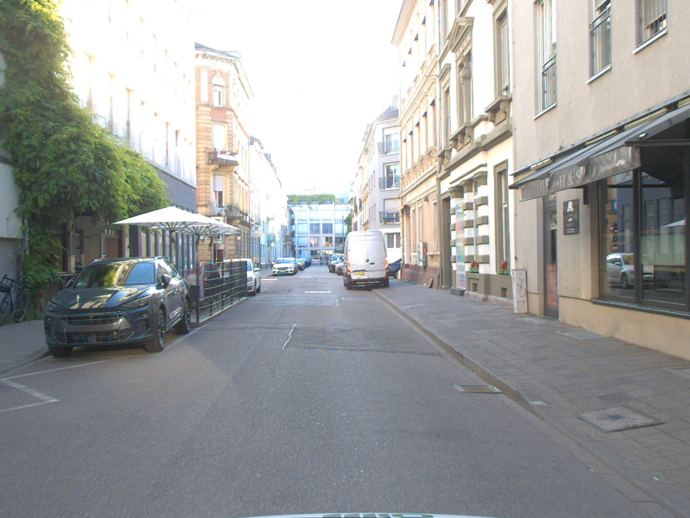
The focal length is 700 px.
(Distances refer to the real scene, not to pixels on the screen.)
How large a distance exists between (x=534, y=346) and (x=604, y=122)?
12.2ft

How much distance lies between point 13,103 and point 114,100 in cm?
921

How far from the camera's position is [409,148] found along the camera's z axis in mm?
37572

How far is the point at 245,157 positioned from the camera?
65224mm

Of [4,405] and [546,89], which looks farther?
[546,89]

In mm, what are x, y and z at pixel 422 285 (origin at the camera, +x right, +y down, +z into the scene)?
(3590, 1156, 32386)

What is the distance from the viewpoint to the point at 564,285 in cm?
1350

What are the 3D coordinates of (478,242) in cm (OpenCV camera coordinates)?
(390, -45, 2035)

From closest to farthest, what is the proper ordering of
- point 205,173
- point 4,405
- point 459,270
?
1. point 4,405
2. point 459,270
3. point 205,173

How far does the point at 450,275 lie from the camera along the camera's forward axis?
27.1 m

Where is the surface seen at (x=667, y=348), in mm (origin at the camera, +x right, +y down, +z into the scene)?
(4386, 1159, 9508)

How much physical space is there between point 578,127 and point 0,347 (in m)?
11.1

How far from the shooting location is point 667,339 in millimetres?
9511

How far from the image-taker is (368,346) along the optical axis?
41.6 feet

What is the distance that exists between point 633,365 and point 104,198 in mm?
13156

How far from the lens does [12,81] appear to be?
1587cm

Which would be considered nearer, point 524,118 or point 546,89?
point 546,89

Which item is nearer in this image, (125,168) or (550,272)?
(550,272)

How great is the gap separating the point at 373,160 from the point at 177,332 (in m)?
48.9

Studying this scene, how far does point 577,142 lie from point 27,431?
33.3ft

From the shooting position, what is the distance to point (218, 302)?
1856cm

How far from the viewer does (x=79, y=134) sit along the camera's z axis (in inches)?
640

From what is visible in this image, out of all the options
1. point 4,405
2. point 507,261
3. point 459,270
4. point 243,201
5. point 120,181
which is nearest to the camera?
point 4,405
